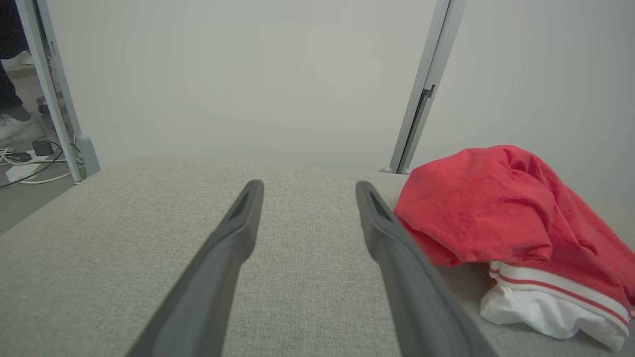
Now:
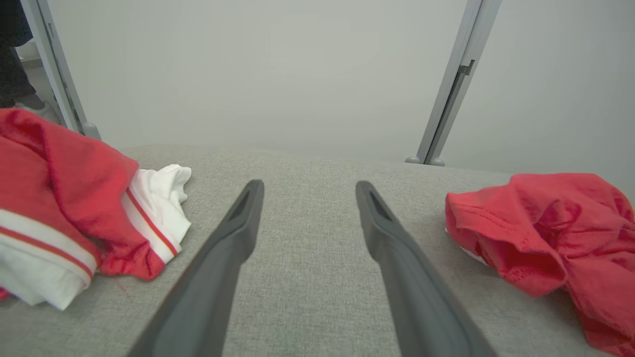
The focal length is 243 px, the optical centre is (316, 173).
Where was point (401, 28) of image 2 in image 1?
[372, 57]
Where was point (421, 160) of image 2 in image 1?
[394, 171]
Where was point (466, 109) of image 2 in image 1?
[430, 126]
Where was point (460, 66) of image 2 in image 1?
[423, 89]
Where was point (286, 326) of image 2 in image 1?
[278, 285]
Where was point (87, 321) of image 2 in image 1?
[126, 286]
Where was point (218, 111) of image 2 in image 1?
[209, 126]
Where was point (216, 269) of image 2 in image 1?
on the gripper
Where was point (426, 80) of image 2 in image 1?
[395, 101]
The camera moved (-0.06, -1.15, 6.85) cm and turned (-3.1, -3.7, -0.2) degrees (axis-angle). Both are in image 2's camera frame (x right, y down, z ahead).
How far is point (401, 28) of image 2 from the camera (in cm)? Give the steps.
Same point in image 1: (372, 57)
Lens distortion: small
Corrected for the turn = (372, 57) rotated by (3.1, 3.7, 0.2) degrees = (391, 38)
Shift in x = 391 - 401 = -10 px
Pixels from centre = 391 - 316 = 75 px
Depth = (focal length * move right - pixels from centre * move ahead) / shift = (243 * (-0.06) - 75 * 6.85) / (-10) = (-14.58 - 513.75) / (-10) = -528.33 / (-10) = 52.8 cm
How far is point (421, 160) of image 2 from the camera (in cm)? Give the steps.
Same point in image 1: (394, 171)
Lens distortion: small
Corrected for the turn = (394, 171) rotated by (3.1, 3.7, 0.2) degrees = (412, 158)
Shift in x = 412 - 421 = -9 px, too small to triangulate
Estimated depth: about 68.8 cm
